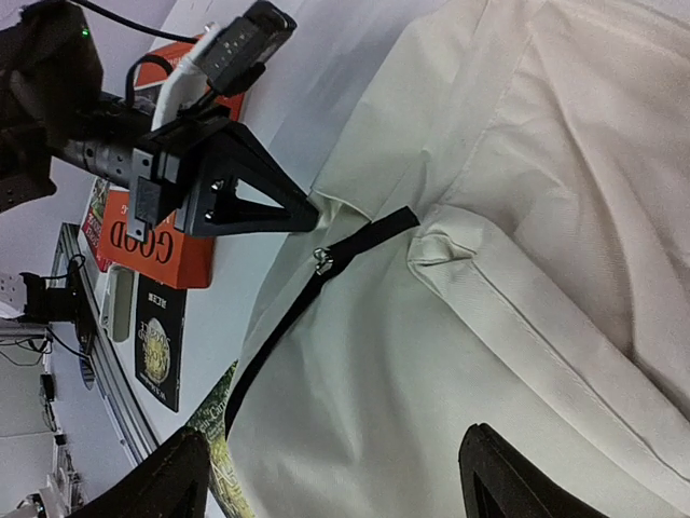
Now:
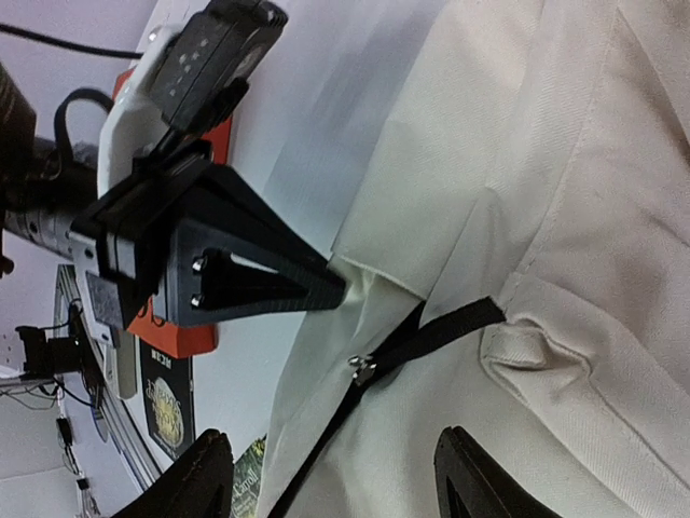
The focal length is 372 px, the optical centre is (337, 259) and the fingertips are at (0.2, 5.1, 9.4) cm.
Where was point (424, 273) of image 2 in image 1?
[372, 203]
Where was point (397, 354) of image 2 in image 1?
[347, 248]
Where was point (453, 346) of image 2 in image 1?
[387, 246]
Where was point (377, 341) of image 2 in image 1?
[335, 242]
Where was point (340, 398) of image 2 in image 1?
[305, 282]
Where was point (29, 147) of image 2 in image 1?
[98, 91]
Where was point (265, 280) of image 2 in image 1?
[260, 208]
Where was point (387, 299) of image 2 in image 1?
[346, 222]
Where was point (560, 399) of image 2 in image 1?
[455, 280]
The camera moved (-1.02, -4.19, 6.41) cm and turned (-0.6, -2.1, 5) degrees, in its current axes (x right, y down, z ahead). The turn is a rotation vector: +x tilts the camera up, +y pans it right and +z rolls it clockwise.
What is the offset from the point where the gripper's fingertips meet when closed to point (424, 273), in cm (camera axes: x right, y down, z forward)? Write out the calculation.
Match in image 1: (372, 203)
Lens distortion: small
Corrected for the turn = (372, 203) rotated by (0.6, 2.1, -5) degrees = (381, 195)
Parallax in y = 195 - 273 = -78 px
Pixels from centre = 195 - 259 = -64 px
Depth = (focal length * move down - pixels from centre * move ahead) / parallax = (372 * (-4.19) - (-64) * 6.41) / (-78) = (-1558.68 - (-410.24)) / (-78) = -1148.44 / (-78) = 14.7 cm
Right of the camera = (x - centre x) * depth / focal length = (424 - 337) * 14.7 / 372 = 3.4 cm
Down from the camera = (y - centre y) * depth / focal length = (273 - 259) * 14.7 / 372 = 0.6 cm
From the fingertips = (right, down, depth) - fingertips = (3.4, 0.6, 14.7) - (0.2, 5.1, 9.4) = (3.2, -4.5, 5.3) cm
Between the fingers? no
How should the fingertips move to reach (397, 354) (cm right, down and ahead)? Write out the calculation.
Match in image 1: (347, 248)
Lens distortion: small
Corrected for the turn = (347, 248) rotated by (0.6, 2.1, -5) degrees = (359, 243)
Parallax in y = 243 - 354 = -111 px
Pixels from centre = 243 - 259 = -16 px
Depth = (focal length * move down - pixels from centre * move ahead) / parallax = (372 * (-4.19) - (-16) * 6.41) / (-111) = (-1558.68 - (-102.56)) / (-111) = -1456.12 / (-111) = 13.1 cm
Right of the camera = (x - centre x) * depth / focal length = (397 - 337) * 13.1 / 372 = 2.1 cm
Down from the camera = (y - centre y) * depth / focal length = (354 - 259) * 13.1 / 372 = 3.3 cm
From the fingertips = (right, down, depth) - fingertips = (2.1, 3.3, 13.1) - (0.2, 5.1, 9.4) = (1.9, -1.8, 3.7) cm
Between the fingers? no
